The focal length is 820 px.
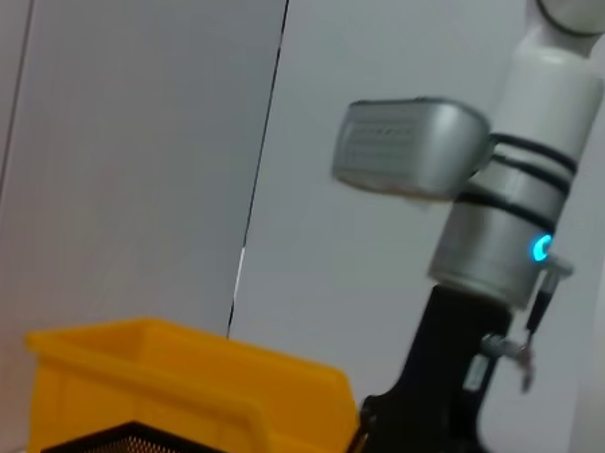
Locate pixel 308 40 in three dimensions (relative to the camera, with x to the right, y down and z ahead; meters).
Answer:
(0.007, -0.212, 0.932)

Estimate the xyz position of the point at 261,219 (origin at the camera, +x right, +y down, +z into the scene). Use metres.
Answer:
(-0.048, -0.008, 0.961)

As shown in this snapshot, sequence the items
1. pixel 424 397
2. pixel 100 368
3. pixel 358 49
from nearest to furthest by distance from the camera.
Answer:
pixel 424 397 < pixel 100 368 < pixel 358 49

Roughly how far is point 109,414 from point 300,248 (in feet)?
1.422

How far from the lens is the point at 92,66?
0.659 metres

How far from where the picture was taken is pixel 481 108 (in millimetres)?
873

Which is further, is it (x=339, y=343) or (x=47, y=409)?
(x=339, y=343)

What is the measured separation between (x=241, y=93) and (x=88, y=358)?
421mm

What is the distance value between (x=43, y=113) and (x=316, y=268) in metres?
0.407

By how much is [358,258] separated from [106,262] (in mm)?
306

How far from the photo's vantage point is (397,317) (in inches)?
35.94

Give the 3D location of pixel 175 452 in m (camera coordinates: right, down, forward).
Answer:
(-0.068, 0.122, 0.448)

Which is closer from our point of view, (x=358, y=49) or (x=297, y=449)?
(x=297, y=449)

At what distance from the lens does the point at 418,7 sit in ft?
2.910

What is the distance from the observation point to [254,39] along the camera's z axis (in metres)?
0.894

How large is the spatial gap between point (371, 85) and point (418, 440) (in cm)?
55.3

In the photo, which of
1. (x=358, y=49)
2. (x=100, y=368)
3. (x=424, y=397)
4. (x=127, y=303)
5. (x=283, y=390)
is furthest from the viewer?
(x=358, y=49)

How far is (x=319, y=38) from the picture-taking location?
92.7cm

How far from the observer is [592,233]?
2.801 ft

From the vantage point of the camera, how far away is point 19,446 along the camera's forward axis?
2.211 feet

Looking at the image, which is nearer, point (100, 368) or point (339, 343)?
point (100, 368)

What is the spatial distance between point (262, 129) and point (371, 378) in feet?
1.024

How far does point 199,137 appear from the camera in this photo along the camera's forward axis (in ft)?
2.722
